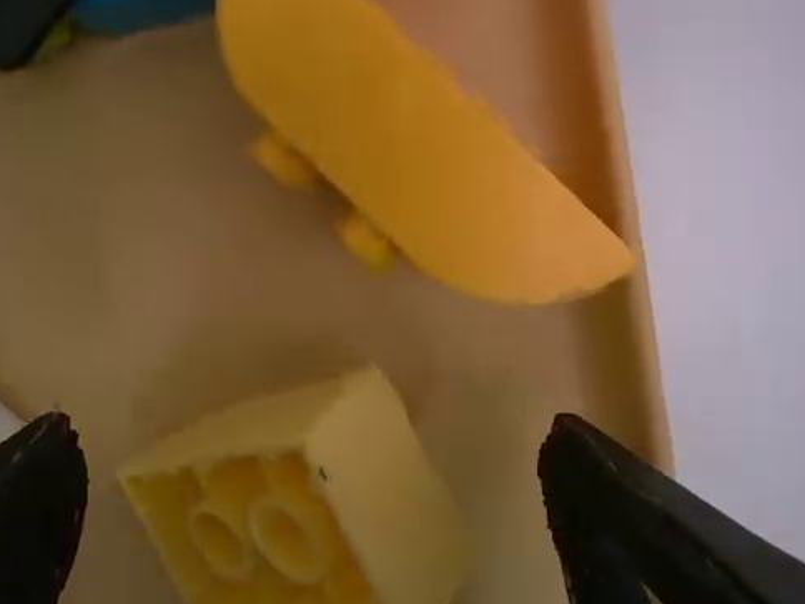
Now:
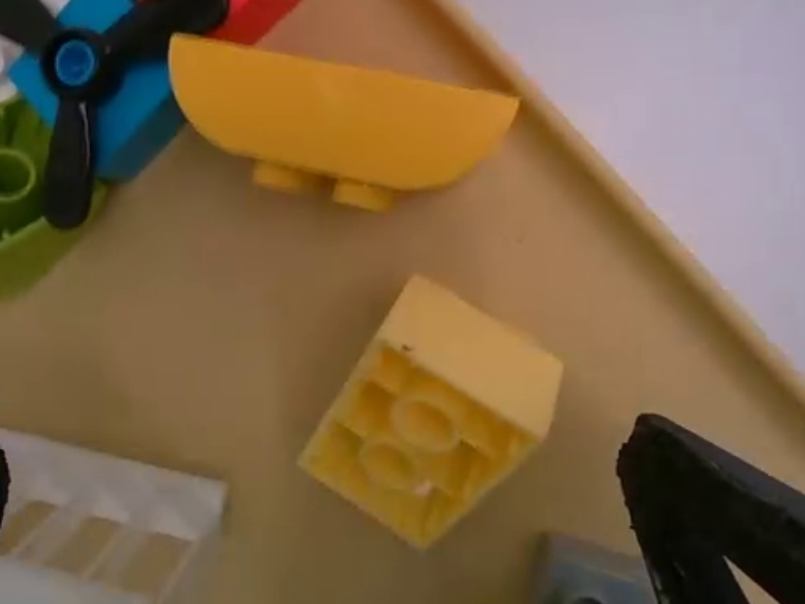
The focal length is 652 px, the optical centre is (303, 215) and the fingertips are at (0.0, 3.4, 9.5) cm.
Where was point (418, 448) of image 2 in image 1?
[259, 551]
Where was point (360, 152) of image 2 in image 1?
[400, 200]
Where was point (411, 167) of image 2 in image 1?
[454, 260]
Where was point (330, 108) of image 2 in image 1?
[395, 120]
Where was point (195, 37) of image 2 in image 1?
out of view
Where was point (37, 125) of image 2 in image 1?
out of view
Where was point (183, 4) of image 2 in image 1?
out of view
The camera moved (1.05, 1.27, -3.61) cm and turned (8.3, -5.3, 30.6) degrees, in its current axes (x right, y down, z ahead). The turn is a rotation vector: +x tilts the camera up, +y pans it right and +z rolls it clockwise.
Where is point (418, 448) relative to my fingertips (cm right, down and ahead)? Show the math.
In image 1: (259, 551)
Lens distortion: small
Corrected for the turn = (259, 551) rotated by (-8.3, 5.3, -30.6) degrees = (537, 637)
Disparity in y = 637 − 448 = 189 px
Pixels from centre = 637 − 215 = 422 px
Depth = (focal length × move down − pixels from centre × move ahead) / disparity = (652 × 1.27 − 422 × (-3.61)) / 189 = (828.04 − (-1523.42)) / 189 = 2351.46 / 189 = 12.4 cm
Right of the camera = (x − centre x) × depth / focal length = (418 − 303) × 12.4 / 652 = 2.2 cm
Down from the camera = (y − centre y) × depth / focal length = (448 − 215) × 12.4 / 652 = 4.4 cm
From the fingertips = (right, down, depth) − fingertips = (2.2, 4.4, 12.4) − (0.0, 3.4, 9.5) = (2.2, 1.0, 2.9) cm
Is that point where the fingertips would close? no
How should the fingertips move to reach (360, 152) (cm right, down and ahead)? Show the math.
In image 1: (400, 200)
Lens distortion: small
Corrected for the turn = (400, 200) rotated by (-8.3, 5.3, -30.6) degrees = (463, 227)
Disparity in x = 463 − 360 = 103 px
Pixels from centre = 463 − 303 = 160 px
Depth = (focal length × move right − pixels from centre × move ahead) / disparity = (652 × 1.05 − 160 × (-3.61)) / 103 = (684.6 − (-577.6)) / 103 = 1262.2 / 103 = 12.3 cm
Right of the camera = (x − centre x) × depth / focal length = (360 − 303) × 12.3 / 652 = 1.1 cm
Down from the camera = (y − centre y) × depth / focal length = (152 − 215) × 12.3 / 652 = -1.2 cm
From the fingertips = (right, down, depth) − fingertips = (1.1, -1.2, 12.3) − (0.0, 3.4, 9.5) = (1.1, -4.6, 2.8) cm
Is that point where the fingertips would close? no
